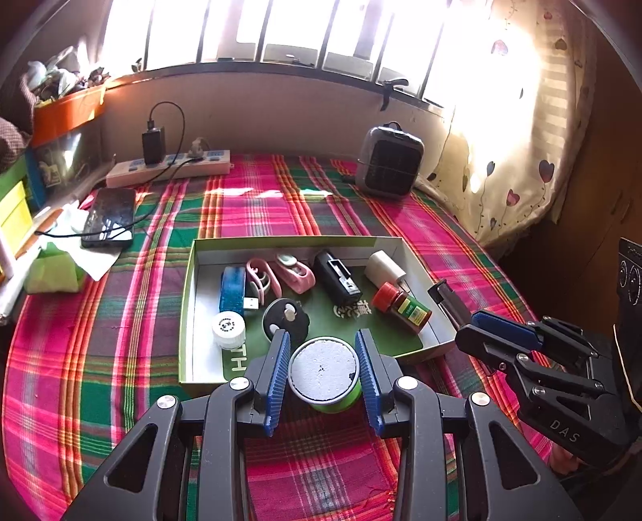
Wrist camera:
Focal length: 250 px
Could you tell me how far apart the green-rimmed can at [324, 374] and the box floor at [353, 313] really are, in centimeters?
About 13.7 centimeters.

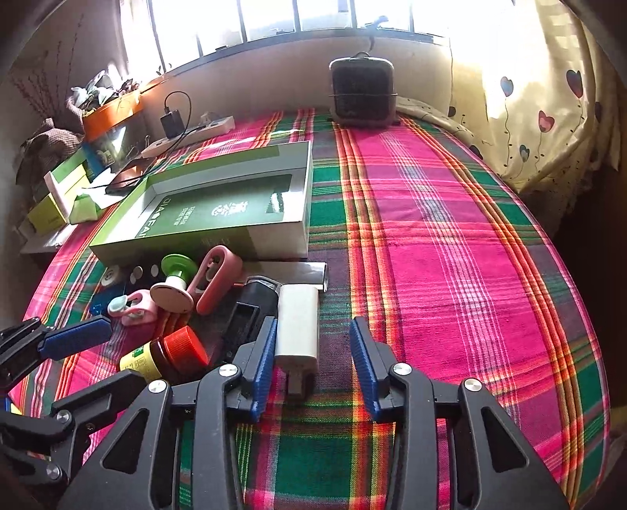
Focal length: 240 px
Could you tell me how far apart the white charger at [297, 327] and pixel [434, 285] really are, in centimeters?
About 10.1 centimeters.

